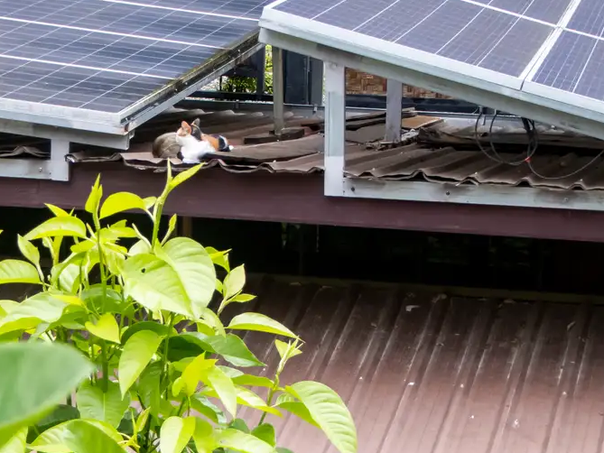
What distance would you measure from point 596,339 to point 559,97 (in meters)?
1.73

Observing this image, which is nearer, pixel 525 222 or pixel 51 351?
pixel 51 351

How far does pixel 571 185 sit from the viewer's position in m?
7.75

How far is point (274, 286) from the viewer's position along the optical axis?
9.24m

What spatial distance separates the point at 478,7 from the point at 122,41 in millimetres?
2013

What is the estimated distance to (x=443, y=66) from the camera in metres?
7.51

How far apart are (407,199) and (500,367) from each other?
110cm

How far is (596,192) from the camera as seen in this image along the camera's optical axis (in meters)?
7.69

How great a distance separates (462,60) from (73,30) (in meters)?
2.71

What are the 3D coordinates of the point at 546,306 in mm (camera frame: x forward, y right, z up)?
(9157, 1365, -456)

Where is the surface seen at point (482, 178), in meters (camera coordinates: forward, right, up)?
(7.92, 0.87, 0.23)

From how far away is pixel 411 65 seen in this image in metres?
7.52

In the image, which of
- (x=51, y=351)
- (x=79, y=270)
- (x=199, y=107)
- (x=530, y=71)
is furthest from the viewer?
(x=199, y=107)

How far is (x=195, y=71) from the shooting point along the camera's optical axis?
847cm

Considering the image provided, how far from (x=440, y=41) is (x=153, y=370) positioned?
5.47 m

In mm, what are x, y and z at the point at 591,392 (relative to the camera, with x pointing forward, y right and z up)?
(7961, 1405, -816)

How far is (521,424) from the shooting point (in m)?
7.59

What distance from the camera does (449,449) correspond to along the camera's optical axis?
7.28m

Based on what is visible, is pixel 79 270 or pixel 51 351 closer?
pixel 51 351

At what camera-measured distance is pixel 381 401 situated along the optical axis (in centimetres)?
773

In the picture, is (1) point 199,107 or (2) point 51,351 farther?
(1) point 199,107

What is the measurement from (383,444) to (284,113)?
301cm

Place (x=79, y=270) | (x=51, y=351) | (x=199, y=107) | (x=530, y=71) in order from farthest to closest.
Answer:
(x=199, y=107) → (x=530, y=71) → (x=79, y=270) → (x=51, y=351)
